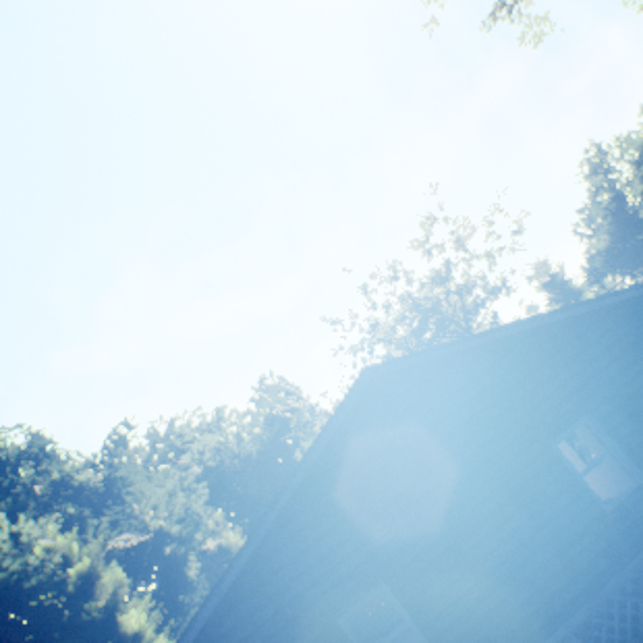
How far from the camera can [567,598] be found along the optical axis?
36.9 feet

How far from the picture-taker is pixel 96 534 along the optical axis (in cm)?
5097

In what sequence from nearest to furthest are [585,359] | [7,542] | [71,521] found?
[585,359] → [7,542] → [71,521]

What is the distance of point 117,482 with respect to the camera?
55.3 m

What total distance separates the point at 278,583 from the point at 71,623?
2780 cm

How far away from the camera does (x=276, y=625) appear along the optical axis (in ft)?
37.3

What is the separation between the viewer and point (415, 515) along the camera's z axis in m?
11.9

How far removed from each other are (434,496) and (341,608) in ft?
8.34

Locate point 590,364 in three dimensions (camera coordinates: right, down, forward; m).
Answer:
(5.37, 0.88, 12.71)

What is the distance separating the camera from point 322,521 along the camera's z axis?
1193 cm

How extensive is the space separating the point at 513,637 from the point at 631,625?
7.04 ft

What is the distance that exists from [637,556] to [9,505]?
42902mm

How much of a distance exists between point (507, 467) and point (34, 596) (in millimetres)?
38301

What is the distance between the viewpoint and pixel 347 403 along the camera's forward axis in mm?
12142

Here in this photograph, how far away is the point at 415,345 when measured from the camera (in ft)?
200

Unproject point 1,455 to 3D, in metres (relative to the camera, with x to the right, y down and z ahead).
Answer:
(-23.30, 10.05, 50.99)

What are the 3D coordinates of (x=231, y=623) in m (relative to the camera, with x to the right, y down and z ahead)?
(-1.49, 5.21, 11.42)

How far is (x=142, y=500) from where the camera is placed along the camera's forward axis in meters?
48.8

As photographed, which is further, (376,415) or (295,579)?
(376,415)

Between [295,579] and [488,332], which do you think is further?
[488,332]

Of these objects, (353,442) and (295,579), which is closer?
(295,579)

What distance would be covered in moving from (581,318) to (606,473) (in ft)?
23.5

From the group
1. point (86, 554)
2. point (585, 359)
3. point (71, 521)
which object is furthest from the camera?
point (71, 521)
